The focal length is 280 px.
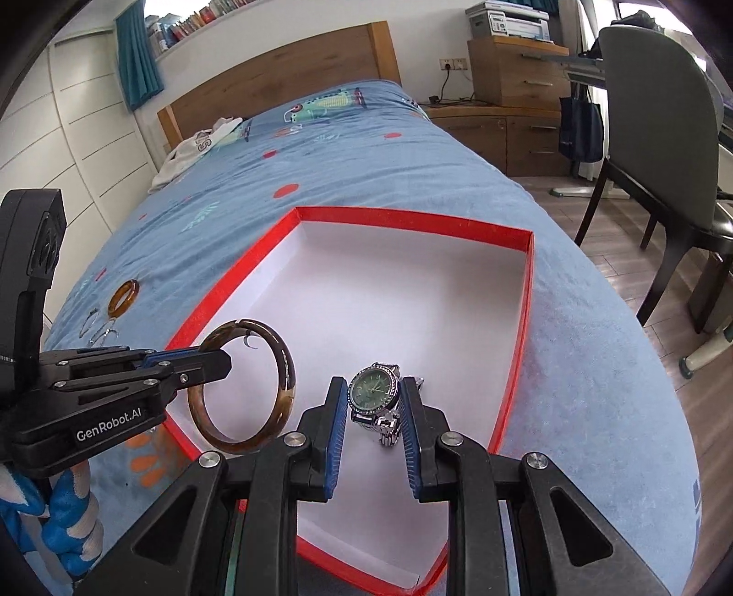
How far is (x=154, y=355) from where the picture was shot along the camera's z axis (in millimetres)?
126

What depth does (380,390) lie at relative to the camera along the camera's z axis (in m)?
0.11

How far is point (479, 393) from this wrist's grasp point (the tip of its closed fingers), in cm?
5.7

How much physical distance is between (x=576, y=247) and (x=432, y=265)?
153 millimetres

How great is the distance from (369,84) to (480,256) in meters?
1.33

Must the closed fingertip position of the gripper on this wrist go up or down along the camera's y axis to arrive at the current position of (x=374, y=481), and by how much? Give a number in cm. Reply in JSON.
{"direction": "down", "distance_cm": 4.6}

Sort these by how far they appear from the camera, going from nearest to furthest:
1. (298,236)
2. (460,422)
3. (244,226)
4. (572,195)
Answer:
1. (460,422)
2. (298,236)
3. (244,226)
4. (572,195)

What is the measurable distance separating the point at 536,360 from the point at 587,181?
179.6 centimetres

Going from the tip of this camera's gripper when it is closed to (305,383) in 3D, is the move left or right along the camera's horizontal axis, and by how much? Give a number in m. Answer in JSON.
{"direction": "left", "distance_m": 0.043}

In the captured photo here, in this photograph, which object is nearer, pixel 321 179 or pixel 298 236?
pixel 298 236

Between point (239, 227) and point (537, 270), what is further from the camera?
point (239, 227)

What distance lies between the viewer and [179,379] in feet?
0.39

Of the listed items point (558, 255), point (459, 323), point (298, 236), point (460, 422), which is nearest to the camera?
point (460, 422)

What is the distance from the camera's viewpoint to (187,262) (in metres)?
0.32

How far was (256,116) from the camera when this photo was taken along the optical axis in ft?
3.66

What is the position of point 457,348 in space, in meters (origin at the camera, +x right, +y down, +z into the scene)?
(0.050, 0.021, 0.160)

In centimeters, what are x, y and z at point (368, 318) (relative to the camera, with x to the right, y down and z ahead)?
(-0.3, 0.4, 18.9)

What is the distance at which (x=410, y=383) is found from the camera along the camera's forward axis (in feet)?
0.36

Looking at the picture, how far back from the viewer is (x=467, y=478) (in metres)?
0.06

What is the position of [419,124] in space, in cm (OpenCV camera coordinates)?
(12.8, -52.1, 65.1)

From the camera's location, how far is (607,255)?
82.3 cm

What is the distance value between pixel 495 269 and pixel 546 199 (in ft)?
4.40

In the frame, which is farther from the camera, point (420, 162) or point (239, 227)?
point (420, 162)

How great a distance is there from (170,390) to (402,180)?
32.9 cm

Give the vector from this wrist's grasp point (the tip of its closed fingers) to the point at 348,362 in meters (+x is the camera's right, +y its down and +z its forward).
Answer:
(-0.016, -0.006, 0.041)

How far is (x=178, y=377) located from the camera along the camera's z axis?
0.384 feet

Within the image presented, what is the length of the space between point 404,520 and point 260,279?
20.9 cm
